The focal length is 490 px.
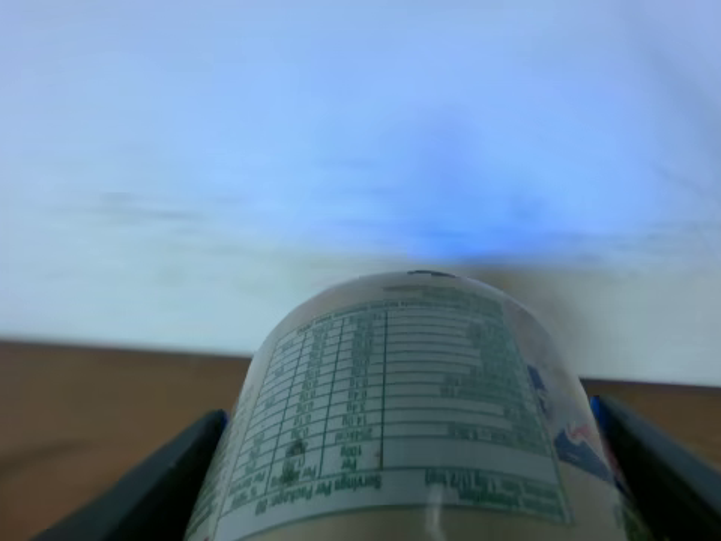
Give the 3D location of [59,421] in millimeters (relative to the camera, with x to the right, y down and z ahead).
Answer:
(-203, 102, 347)

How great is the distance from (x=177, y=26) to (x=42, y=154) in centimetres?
10.4

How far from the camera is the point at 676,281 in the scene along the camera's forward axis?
243 millimetres

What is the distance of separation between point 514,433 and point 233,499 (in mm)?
37

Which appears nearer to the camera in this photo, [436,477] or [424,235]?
[436,477]

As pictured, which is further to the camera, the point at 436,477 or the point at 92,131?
the point at 92,131

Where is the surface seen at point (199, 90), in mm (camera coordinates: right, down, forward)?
(-63, -71, 198)

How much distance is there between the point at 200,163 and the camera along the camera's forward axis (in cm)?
22.7

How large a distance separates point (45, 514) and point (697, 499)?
36.2cm

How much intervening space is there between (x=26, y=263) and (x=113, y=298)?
1.98 inches

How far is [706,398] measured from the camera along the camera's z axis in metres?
0.321

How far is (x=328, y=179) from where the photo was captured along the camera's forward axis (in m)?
0.224

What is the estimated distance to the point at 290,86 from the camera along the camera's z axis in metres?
0.191

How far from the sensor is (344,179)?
22.2 centimetres

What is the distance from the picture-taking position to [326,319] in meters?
0.081

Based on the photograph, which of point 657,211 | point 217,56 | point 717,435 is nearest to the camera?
point 217,56

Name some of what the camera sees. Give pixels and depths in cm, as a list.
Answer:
- white cylindrical container [407,406]: 6.3 cm

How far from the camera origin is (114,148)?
0.227 metres
